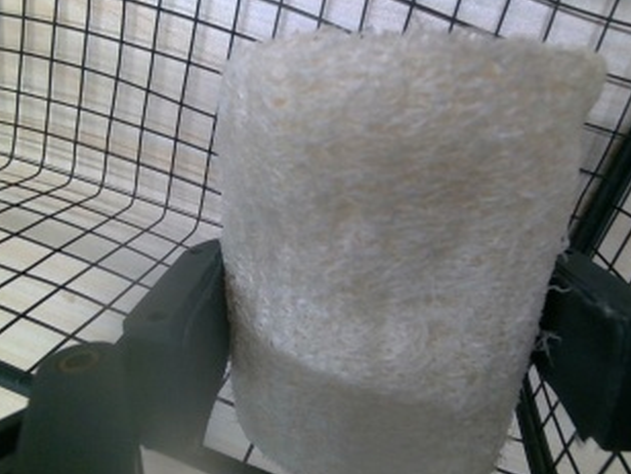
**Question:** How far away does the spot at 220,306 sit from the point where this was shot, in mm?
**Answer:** 84 mm.

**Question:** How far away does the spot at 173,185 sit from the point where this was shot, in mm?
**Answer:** 164 mm.

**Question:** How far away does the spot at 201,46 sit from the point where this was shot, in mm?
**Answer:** 145 mm.

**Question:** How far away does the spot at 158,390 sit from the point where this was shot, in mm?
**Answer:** 68 mm.

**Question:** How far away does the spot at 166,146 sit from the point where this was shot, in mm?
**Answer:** 160 mm.

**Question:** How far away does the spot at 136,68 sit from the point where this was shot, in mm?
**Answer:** 154 mm.

